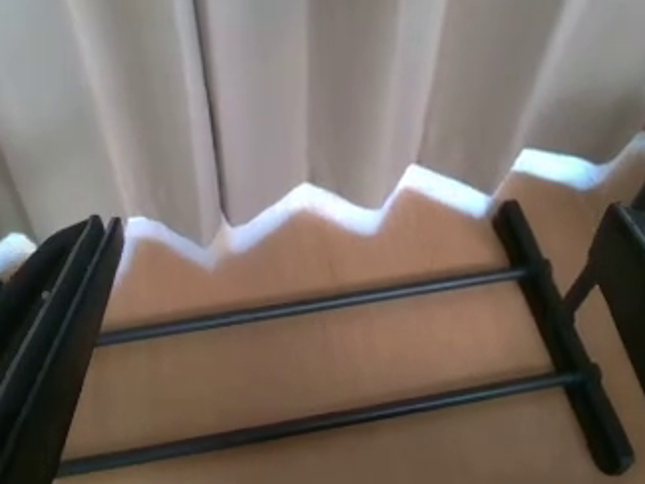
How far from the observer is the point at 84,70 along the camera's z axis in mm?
725

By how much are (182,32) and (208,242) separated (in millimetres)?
349

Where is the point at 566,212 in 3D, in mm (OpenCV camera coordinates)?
(384, -48, 1043)

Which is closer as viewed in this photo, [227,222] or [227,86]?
[227,86]

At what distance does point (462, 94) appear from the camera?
90.9 cm

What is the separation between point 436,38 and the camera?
837 mm

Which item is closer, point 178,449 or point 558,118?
point 178,449

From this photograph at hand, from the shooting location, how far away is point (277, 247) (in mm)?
985

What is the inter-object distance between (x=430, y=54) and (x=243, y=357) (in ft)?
1.53

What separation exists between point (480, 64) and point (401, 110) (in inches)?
4.64

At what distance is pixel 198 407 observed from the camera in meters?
0.83

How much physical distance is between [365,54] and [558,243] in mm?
444

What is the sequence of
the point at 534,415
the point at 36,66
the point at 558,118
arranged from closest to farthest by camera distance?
the point at 36,66, the point at 534,415, the point at 558,118

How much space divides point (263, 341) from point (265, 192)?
0.21m

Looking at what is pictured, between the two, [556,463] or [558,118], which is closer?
[556,463]

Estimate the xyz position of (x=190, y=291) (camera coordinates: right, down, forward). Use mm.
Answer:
(-191, 71, 933)

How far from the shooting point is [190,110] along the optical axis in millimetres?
737

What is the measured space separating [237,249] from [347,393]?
0.904ft

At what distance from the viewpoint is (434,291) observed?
940mm

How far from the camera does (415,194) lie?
1.06m

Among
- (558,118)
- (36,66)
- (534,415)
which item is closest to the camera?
(36,66)

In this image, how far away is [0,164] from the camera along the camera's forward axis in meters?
0.78

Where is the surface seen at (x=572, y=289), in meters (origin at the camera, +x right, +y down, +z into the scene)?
(0.316, 0.060, 0.836)
